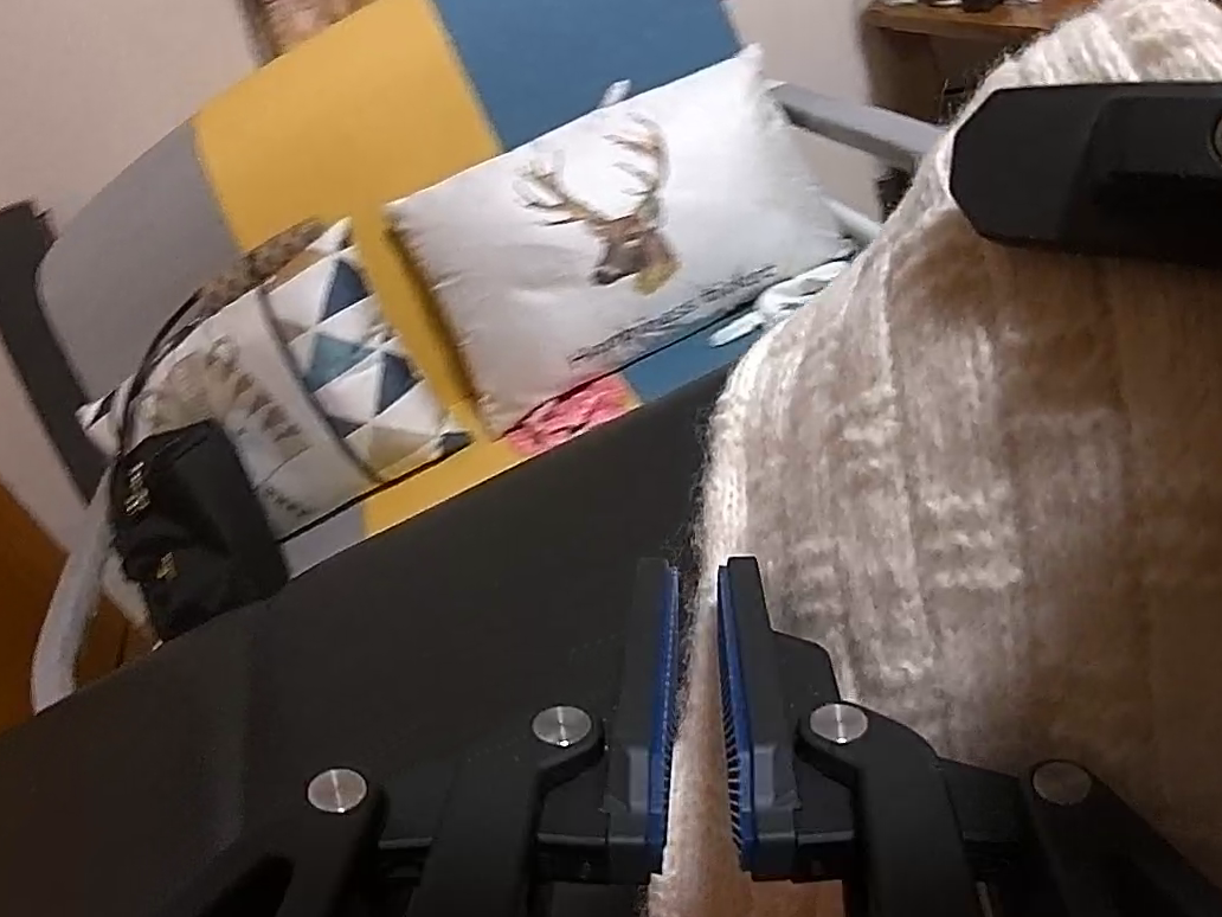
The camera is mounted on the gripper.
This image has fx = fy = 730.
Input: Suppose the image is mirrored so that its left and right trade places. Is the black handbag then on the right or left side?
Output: right
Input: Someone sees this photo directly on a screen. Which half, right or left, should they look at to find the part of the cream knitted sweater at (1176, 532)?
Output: right
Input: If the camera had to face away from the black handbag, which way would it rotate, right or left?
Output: right
